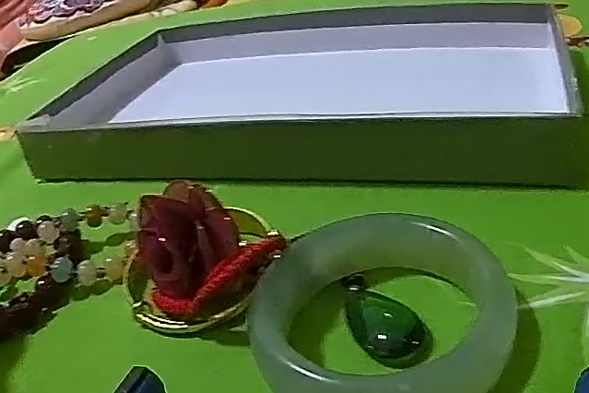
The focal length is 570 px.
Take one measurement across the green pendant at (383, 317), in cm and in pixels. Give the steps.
True size ≈ 1.9 cm
Endpoints: (362, 350), (396, 300)
Size in pixels = √((396 − 362)² + (350 − 300)²) = 60 px
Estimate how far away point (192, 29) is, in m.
0.397
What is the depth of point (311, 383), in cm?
13.8
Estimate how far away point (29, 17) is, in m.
1.081
